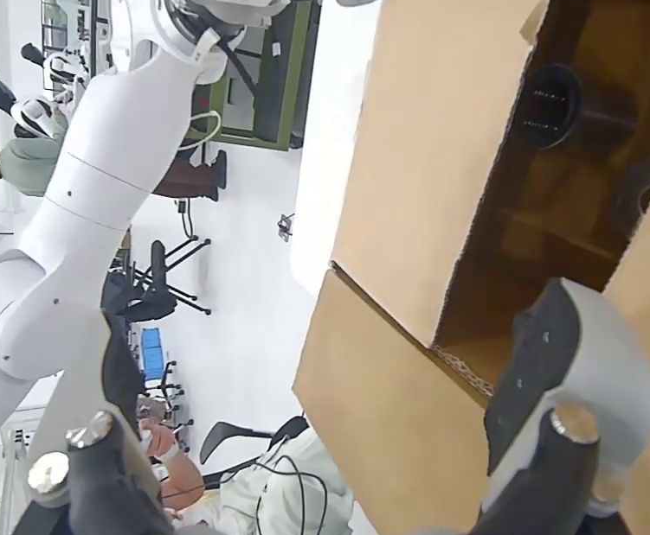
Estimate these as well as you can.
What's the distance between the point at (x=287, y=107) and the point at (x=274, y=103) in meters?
0.07
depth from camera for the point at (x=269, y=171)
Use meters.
2.28
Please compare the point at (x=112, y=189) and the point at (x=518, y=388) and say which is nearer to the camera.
point at (x=518, y=388)
